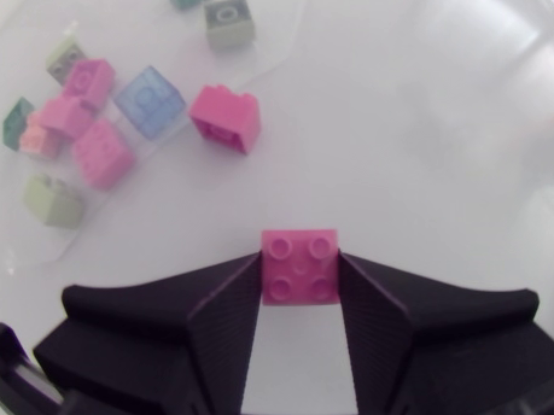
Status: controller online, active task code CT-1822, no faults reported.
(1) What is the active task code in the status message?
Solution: CT-1822
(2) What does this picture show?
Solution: It shows a black gripper with a pink toy brick between its fingers above a pale surface, with other colourful bricks scattered nearby.
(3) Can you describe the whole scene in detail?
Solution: A black two-fingered gripper reaches in from the bottom of the view, with a pink toy brick between its fingertips. Toward the upper left, more small bricks in pink, blue, pale green and dark teal are gathered, some of them on what looks like clear plastic. The surface underneath is pale and mostly empty on the right side.
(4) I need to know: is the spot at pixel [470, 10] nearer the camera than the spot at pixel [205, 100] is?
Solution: nope
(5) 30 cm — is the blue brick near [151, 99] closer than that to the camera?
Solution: yep
